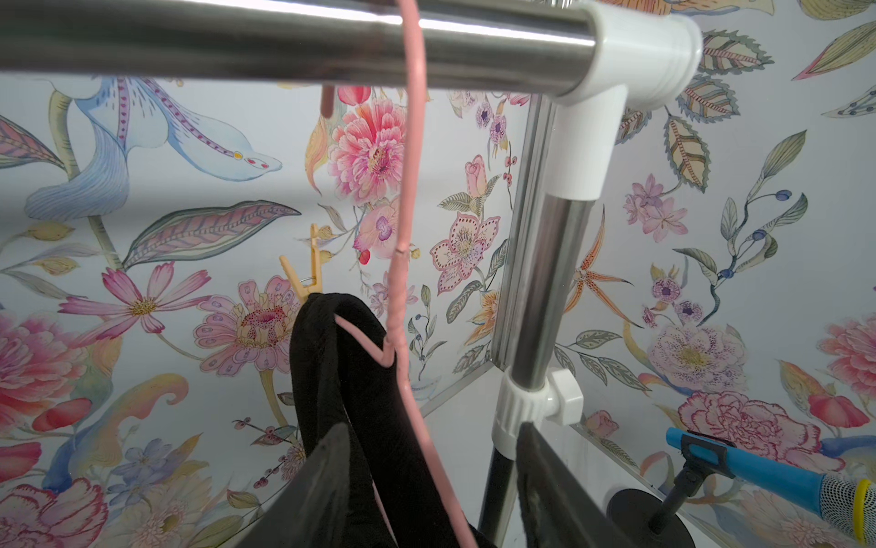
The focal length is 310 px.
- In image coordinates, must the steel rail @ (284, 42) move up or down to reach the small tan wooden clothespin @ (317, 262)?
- Down
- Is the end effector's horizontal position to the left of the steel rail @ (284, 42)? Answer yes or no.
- No
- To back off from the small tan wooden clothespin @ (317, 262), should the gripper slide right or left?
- Right
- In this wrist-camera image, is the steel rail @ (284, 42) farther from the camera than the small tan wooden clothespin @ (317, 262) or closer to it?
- Closer
